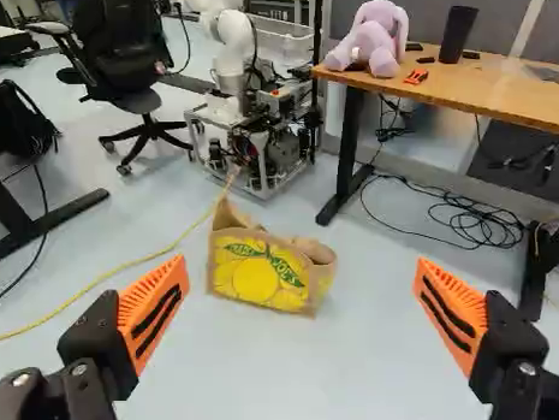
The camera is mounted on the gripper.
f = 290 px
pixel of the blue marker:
Can't see any blue marker
the point at column 113, row 110 observed depth:
2474 mm
the floor near column 291, row 410 depth value:
838 mm
more remote of the point at column 326, row 253 and the point at column 280, row 96:
The point at column 280, row 96
